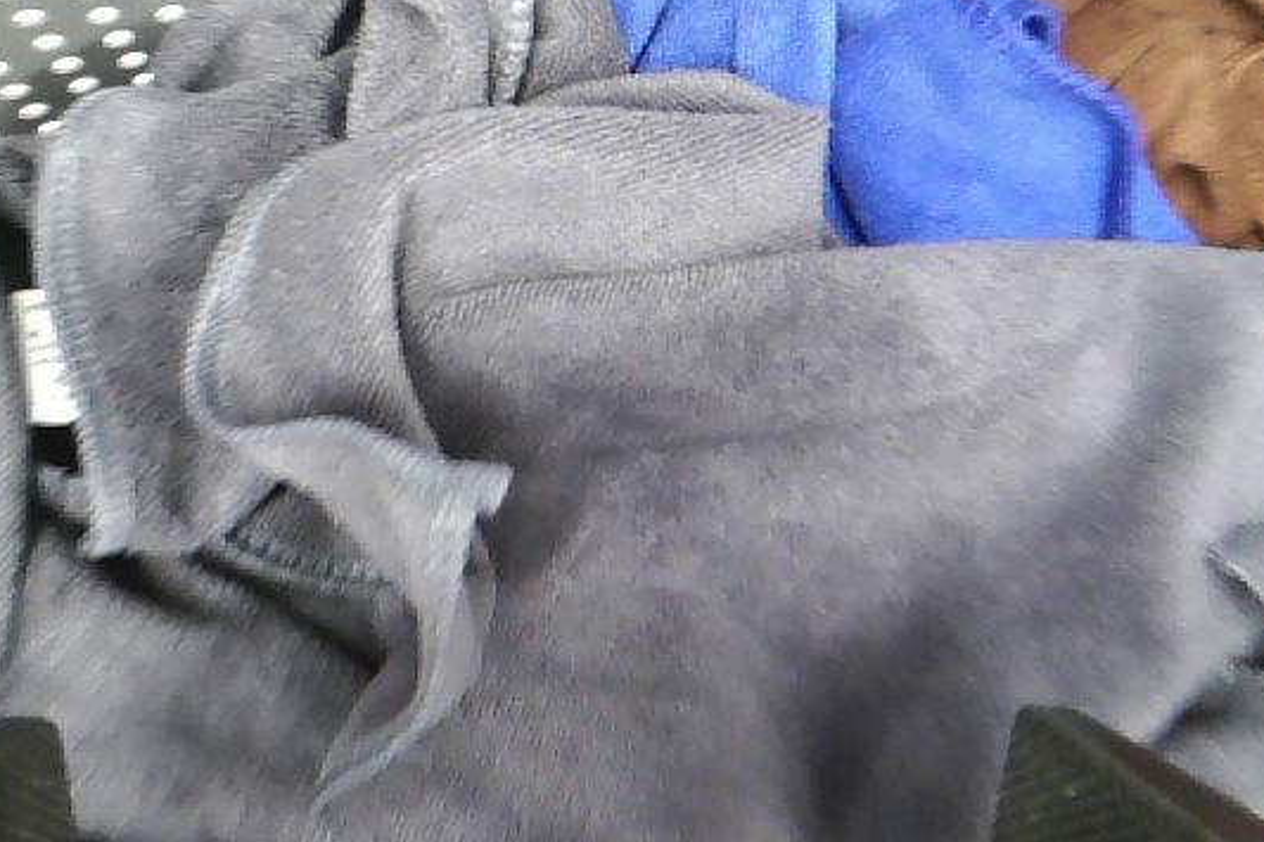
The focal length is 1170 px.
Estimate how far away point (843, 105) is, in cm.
24.3
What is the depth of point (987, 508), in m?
0.236
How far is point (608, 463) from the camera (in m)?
0.243
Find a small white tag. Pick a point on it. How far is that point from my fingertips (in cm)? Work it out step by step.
Where the fingertips would meet: pixel (535, 796), depth ≈ 12.1 cm
Small white tag: pixel (53, 404), depth ≈ 21.5 cm
Forward = object depth - fingertip depth = 21.5 - 12.1 = 9.4 cm
Right of the fingertips ≈ -8.8 cm
Down from the fingertips ≈ -4.7 cm
Total distance = sqrt(forward^2 + right^2 + down^2) = sqrt(9.4^2 + (-8.8)^2 + (-4.7)^2) = 13.7 cm
